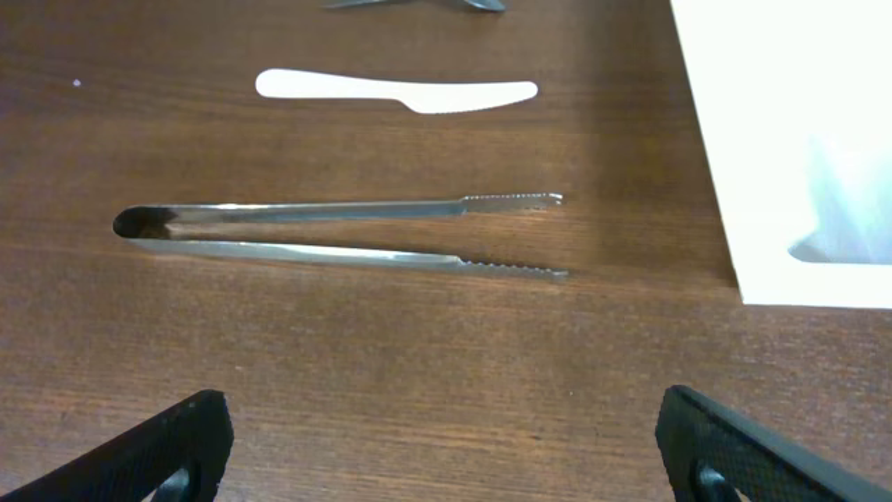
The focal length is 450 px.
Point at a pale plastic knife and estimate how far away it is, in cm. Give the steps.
Location: (286, 84)
Opposite edges: (255, 86), (525, 100)
Size in pixels = sqrt((525 - 255)**2 + (100 - 86)**2) = 270 px
Real size ~ 17.3 cm
Distance from the camera = focal length * real size / size in pixels = 450 * 17.3 / 270 = 28.8 cm
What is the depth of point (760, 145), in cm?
22.7
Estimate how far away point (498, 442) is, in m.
0.18
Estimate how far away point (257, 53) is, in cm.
30.6
